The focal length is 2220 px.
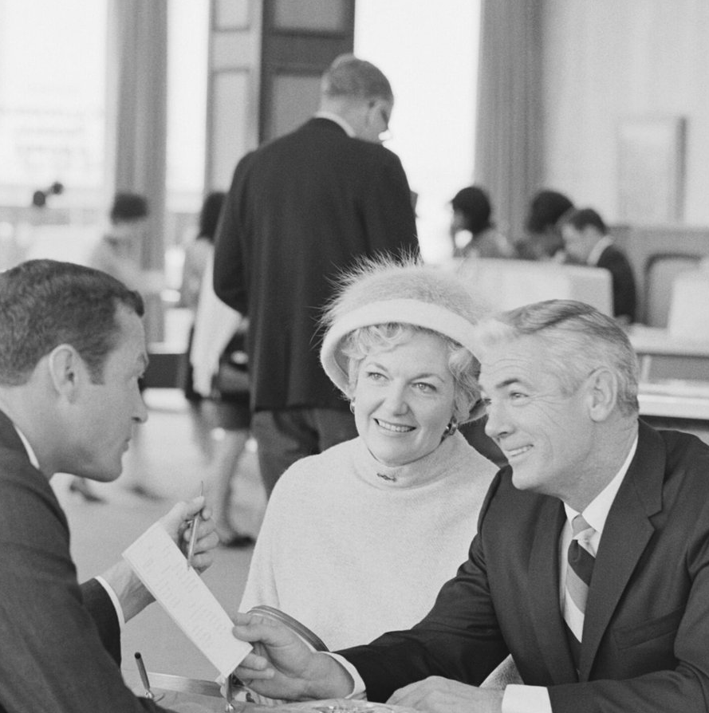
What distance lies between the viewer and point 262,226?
7.16 metres

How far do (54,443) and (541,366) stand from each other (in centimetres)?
76

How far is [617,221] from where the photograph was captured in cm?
2059

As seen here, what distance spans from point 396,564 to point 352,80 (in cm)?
366

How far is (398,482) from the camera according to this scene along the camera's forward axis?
370cm

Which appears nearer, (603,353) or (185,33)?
(603,353)

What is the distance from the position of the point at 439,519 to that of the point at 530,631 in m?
0.61

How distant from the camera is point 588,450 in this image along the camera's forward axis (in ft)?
9.78

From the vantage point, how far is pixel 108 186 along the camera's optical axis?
20.3 metres

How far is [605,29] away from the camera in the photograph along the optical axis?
21.3 m

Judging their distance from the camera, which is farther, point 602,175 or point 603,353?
point 602,175

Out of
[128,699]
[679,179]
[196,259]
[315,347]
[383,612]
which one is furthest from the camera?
[679,179]

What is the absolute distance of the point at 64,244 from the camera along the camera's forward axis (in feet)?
41.3

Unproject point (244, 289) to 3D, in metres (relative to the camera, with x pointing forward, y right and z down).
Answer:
(7.44, -0.37, -0.23)

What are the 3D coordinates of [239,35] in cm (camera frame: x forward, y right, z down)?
(1134, -59, -164)

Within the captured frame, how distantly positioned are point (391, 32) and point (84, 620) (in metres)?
19.9

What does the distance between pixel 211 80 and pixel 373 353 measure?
807 cm

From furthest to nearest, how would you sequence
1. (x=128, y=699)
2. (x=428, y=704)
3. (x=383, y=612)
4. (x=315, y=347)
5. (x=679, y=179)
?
(x=679, y=179) → (x=315, y=347) → (x=383, y=612) → (x=428, y=704) → (x=128, y=699)

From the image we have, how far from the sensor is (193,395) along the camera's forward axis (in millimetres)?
11221

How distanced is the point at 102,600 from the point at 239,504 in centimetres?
866

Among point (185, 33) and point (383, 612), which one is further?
point (185, 33)

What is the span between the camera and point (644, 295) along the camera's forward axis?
12896 millimetres

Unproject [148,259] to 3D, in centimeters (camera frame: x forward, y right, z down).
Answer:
(2043, -190, -89)
